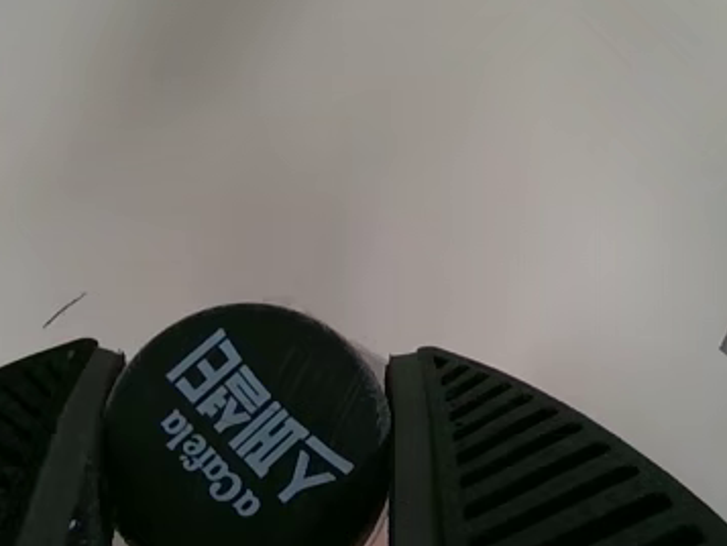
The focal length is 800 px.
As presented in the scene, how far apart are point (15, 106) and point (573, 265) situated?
0.271 m

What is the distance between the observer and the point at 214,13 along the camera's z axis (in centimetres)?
40.7

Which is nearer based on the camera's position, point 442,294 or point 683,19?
point 442,294

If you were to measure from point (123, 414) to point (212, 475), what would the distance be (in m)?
0.016

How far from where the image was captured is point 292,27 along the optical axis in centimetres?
40.7

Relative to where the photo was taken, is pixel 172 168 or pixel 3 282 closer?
pixel 3 282

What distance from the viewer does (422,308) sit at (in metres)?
0.345

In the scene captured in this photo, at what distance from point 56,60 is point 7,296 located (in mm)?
128

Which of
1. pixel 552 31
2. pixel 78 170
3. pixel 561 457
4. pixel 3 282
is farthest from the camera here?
pixel 552 31

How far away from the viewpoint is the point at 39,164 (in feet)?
1.181

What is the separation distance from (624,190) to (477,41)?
0.350 ft

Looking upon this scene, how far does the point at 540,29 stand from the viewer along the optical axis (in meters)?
0.419

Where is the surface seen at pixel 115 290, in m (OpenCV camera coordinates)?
(-0.107, 0.008, 0.336)

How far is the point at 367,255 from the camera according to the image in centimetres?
35.4

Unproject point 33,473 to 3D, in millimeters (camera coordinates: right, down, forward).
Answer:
(-39, 24, 91)

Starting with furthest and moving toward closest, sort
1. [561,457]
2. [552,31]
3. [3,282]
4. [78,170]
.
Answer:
[552,31] > [78,170] > [3,282] > [561,457]

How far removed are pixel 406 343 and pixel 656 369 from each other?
4.20 inches

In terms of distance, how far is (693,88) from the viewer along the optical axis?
1.347ft

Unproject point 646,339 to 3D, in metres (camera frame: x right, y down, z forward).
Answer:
(0.121, 0.029, 0.349)

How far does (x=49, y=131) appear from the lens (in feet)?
1.207

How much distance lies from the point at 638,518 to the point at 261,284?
0.268 m

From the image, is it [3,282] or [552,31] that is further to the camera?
[552,31]

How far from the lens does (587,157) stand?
1.269ft
